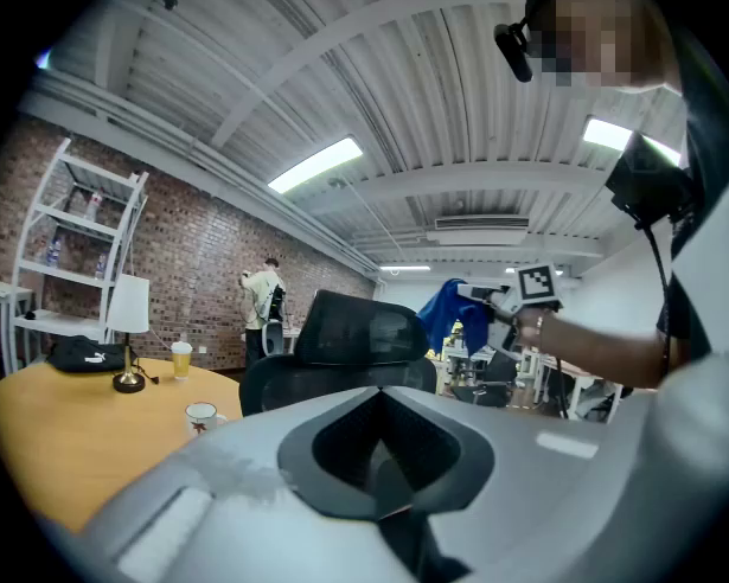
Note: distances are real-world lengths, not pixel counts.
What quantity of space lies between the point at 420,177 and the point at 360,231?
1917mm

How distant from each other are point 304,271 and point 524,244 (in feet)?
13.604

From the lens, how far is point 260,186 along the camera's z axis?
6.537ft

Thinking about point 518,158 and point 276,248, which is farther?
point 276,248

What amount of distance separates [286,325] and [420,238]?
9.407ft

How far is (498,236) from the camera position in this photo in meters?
2.299

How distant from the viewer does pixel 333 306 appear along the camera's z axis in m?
0.361

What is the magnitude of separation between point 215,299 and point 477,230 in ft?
12.438

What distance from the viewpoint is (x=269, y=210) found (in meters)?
2.550

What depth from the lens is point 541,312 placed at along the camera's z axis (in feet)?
0.670

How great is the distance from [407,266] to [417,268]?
0.816 ft

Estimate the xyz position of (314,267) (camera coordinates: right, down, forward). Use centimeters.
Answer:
(-100.5, -49.1, 354.3)

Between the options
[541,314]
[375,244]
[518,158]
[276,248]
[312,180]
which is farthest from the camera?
[375,244]

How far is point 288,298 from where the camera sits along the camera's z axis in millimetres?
3031

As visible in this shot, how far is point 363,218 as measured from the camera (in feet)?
10.374

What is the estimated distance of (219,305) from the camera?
2056 millimetres

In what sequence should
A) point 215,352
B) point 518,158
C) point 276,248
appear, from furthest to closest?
point 276,248 > point 215,352 > point 518,158

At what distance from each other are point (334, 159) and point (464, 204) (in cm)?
202.0

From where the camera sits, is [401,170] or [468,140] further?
[401,170]

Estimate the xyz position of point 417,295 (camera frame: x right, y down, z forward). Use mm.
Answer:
(1445, 111, 4710)

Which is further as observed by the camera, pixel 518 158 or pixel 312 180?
pixel 312 180

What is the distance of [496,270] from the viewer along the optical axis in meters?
3.768

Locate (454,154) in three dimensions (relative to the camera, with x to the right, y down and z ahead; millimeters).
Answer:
(985, -1551, 1582)
